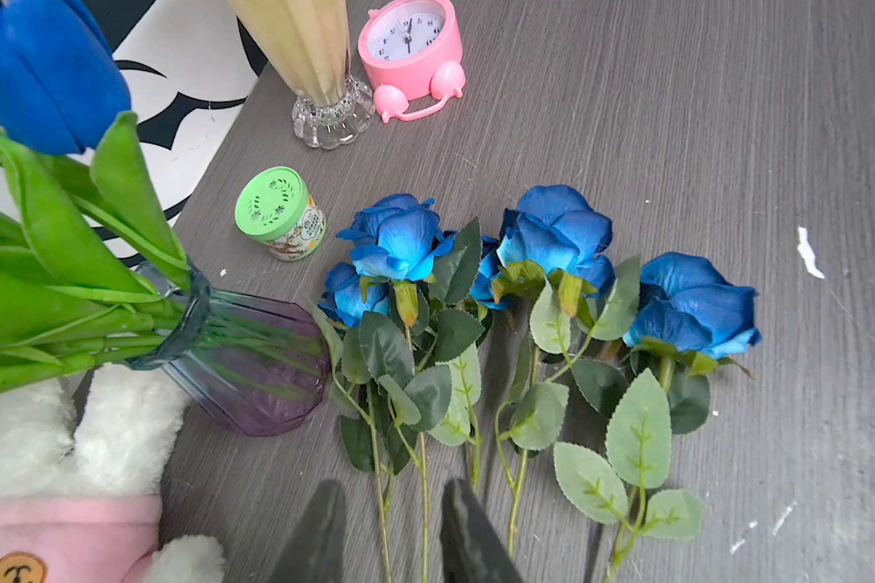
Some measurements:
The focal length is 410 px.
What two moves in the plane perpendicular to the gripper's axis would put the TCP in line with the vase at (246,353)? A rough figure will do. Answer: 8 cm left, then 6 cm down.
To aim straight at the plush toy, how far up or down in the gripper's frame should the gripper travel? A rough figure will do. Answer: 18 cm down.
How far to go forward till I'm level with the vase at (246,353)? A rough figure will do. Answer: About 13 cm.
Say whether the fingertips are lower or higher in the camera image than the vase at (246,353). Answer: Lower.
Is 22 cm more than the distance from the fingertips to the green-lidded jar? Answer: No.
